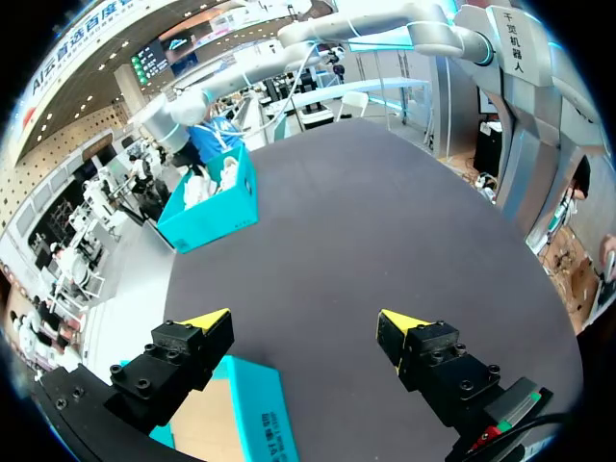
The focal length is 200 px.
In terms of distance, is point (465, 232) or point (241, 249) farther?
point (241, 249)

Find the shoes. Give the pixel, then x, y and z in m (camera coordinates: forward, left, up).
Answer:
(199, 189), at (0.635, 0.373, 0.164)

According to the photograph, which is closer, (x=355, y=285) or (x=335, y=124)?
(x=355, y=285)

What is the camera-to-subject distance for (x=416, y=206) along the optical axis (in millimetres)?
465

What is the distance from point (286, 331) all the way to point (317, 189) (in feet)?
1.40

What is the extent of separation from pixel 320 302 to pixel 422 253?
0.23m

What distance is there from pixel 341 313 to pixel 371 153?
59.2cm

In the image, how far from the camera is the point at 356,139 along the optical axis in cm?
81.1

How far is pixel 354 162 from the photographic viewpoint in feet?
2.21

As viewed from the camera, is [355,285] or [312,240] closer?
[355,285]

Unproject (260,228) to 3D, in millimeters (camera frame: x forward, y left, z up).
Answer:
(570, 130, 21)

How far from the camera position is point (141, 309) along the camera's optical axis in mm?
756

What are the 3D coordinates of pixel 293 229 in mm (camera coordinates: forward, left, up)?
(530, 34, 16)

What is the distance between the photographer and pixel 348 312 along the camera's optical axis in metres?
0.34

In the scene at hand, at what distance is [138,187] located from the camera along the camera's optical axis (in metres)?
4.04

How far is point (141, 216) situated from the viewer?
1217 mm

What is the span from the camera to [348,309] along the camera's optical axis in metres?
0.35

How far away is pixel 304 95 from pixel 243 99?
362.6 centimetres
